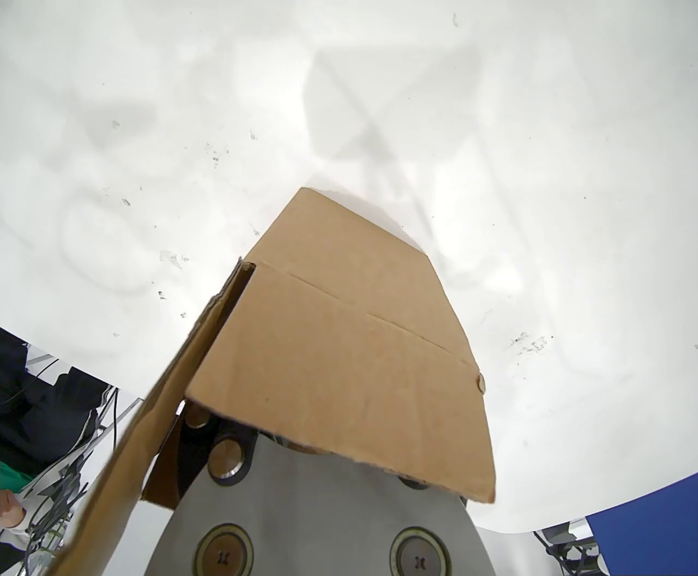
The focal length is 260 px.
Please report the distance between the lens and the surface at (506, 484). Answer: 296 mm
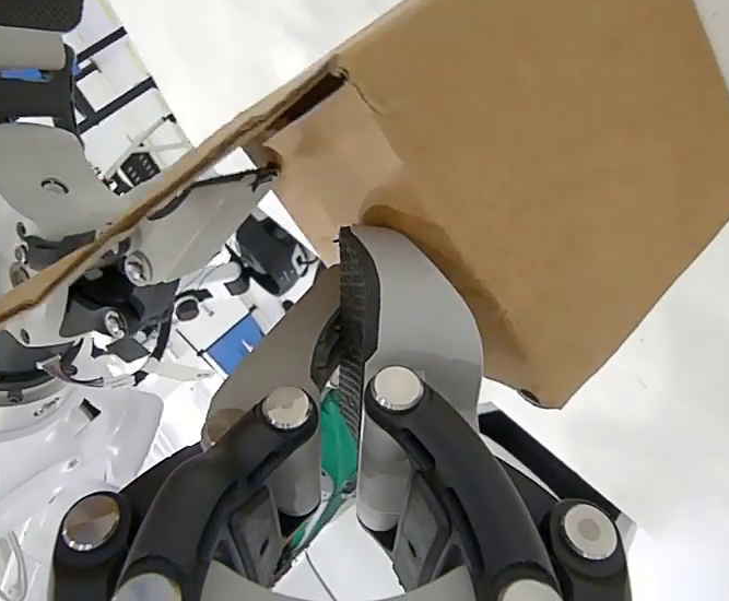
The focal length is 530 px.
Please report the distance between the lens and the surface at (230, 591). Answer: 64 mm
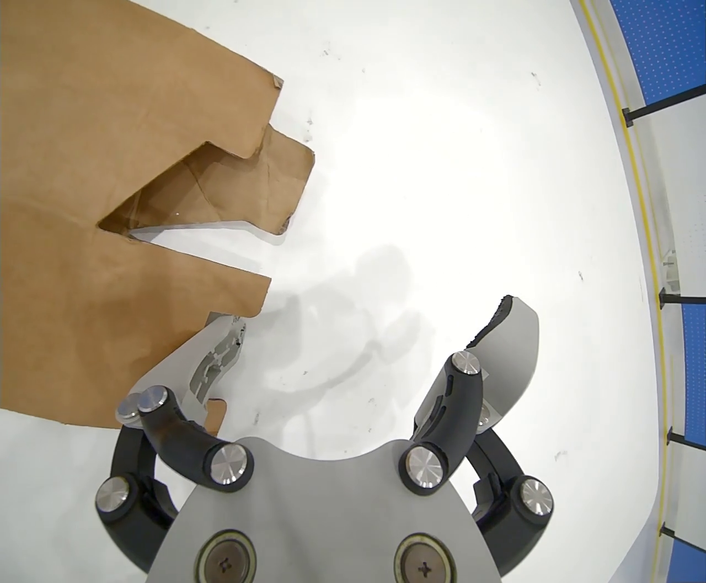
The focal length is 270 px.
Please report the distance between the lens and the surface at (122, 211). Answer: 106 mm
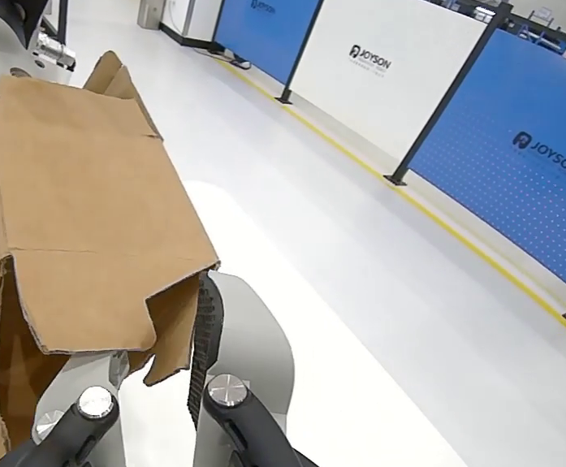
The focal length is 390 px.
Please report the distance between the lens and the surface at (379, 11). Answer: 3367 mm
